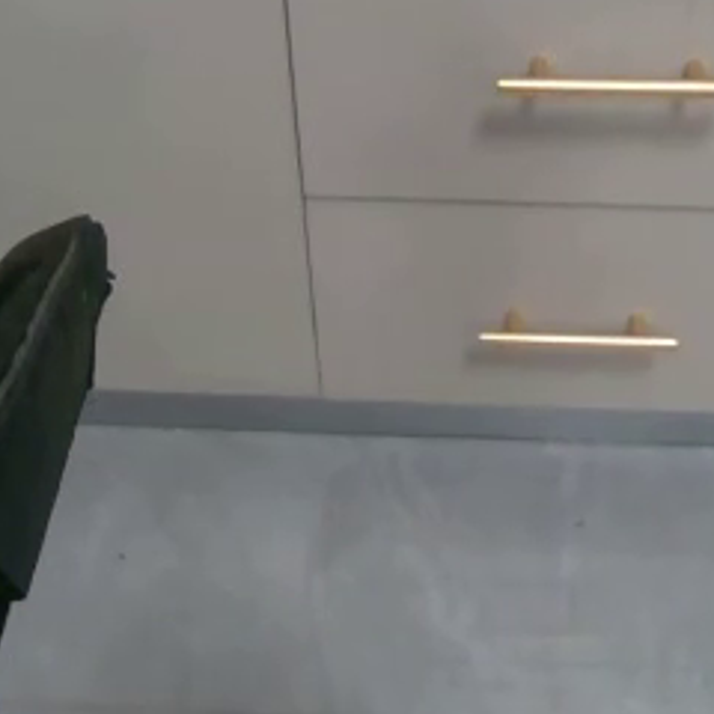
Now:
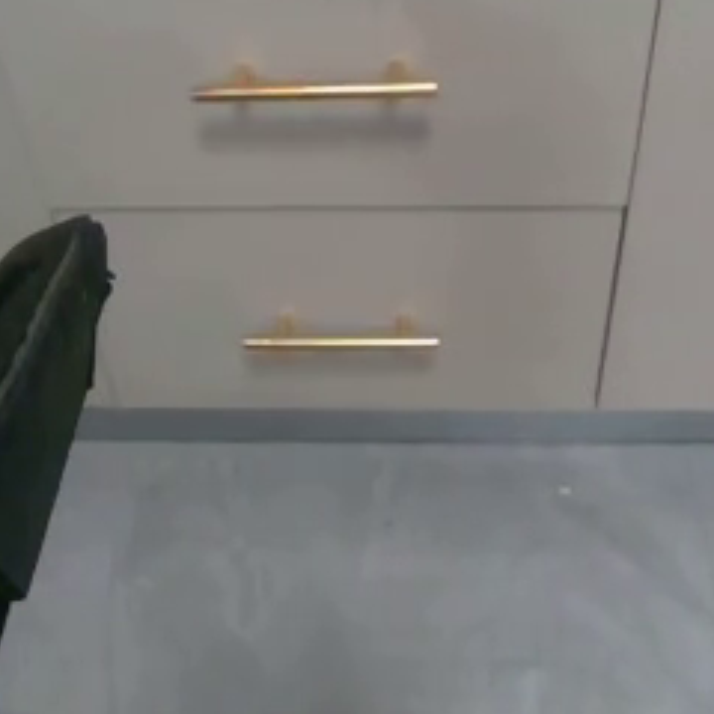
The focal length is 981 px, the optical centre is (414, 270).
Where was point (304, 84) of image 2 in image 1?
[590, 79]
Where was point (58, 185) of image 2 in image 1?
[317, 175]
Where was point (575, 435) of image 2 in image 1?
out of view
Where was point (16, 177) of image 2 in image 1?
[264, 155]
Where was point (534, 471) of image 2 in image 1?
out of view
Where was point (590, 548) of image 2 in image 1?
out of view
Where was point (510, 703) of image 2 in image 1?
out of view
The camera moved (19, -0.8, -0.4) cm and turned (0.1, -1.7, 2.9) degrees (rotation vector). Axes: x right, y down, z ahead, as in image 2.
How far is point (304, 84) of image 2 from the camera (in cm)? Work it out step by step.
Match in image 1: (590, 79)
Lens distortion: small
Corrected for the turn = (590, 79) rotated by (-0.1, 1.7, -2.9) degrees = (610, 70)
Parallax in x = 610 − 304 = 306 px
Pixels from centre = 610 − 414 = 196 px
Depth = (focal length × move right − pixels from centre × move ahead) ÷ parallax = (981 × 19 − 196 × (-0.4)) ÷ 306 = (18639 − (-78.4)) ÷ 306 = 18717.4 ÷ 306 = 61.2 cm
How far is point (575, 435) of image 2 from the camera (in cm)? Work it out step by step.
Match in image 1: out of view, so can't triangulate
Depth by eye ≈ 83.5 cm
